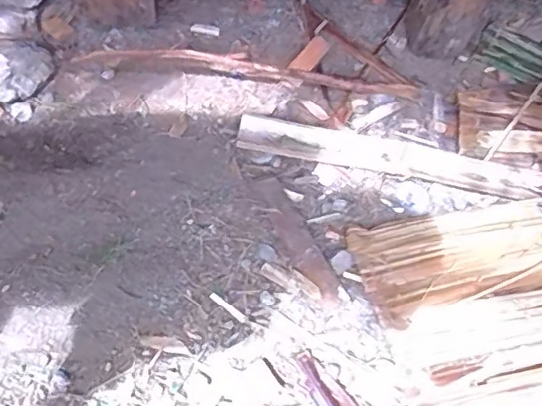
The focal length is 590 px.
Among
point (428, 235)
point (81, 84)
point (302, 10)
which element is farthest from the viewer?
point (302, 10)

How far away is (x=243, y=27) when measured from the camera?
120.5 cm

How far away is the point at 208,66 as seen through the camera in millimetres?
1115

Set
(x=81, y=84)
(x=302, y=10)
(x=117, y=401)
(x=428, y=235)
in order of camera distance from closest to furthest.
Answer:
1. (x=117, y=401)
2. (x=428, y=235)
3. (x=81, y=84)
4. (x=302, y=10)

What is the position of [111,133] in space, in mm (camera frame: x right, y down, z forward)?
(-287, -124, 1050)

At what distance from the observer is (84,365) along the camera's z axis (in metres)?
0.836

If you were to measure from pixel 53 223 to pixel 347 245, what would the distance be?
0.479 m

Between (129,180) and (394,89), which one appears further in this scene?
(394,89)

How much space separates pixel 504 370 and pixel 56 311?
2.220ft

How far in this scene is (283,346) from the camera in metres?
0.878

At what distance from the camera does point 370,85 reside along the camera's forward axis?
1.144 m

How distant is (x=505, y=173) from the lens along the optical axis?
3.545ft

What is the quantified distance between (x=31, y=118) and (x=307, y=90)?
51.4cm

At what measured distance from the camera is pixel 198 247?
0.952 metres

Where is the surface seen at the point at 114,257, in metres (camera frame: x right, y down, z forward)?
(-0.250, 0.087, 0.932)

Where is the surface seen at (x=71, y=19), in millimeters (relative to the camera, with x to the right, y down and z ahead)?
(-409, -376, 1196)

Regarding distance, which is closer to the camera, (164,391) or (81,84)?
(164,391)

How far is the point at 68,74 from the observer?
1.094 m

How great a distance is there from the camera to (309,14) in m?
1.213

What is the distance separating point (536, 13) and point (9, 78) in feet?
3.922

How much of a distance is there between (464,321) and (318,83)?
1.669 feet

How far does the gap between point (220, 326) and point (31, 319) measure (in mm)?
281

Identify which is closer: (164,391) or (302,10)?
(164,391)
